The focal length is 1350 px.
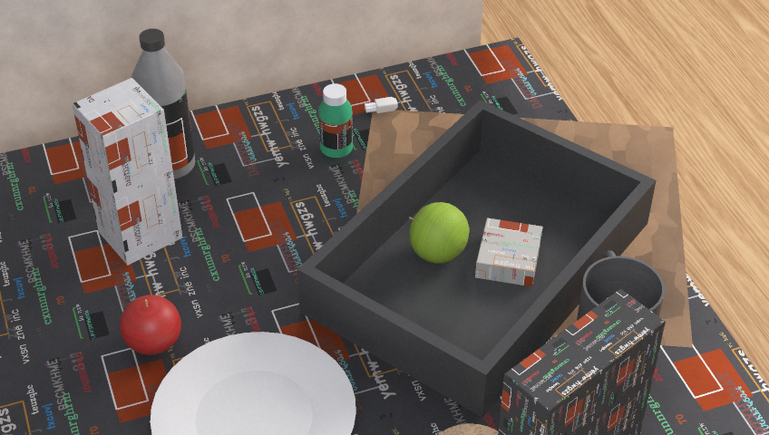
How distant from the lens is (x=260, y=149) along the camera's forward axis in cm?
180.7

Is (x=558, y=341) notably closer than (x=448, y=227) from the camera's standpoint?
Yes

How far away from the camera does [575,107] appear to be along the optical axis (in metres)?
3.10

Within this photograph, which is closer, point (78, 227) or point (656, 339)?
point (656, 339)

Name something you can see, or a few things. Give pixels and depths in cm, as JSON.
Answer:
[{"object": "bottle", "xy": [168, 95], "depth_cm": 167.0}]

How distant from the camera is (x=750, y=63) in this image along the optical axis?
321.6 cm

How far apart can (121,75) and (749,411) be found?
1.02 m

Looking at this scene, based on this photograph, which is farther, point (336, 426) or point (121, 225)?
point (121, 225)

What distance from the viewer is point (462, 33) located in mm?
2150

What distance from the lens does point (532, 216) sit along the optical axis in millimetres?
1713

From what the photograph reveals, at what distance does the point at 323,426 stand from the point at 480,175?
1.489ft

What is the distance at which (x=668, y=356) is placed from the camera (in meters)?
1.55

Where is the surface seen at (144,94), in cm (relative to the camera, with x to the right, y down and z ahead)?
(-27.8, -14.2, 155.8)

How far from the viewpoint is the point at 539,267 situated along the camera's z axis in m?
1.65

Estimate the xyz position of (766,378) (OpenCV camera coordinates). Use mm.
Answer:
(720, 303, 2536)

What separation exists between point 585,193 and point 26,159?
2.422ft

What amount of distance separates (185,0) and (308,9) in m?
0.19

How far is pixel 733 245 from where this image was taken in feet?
9.14
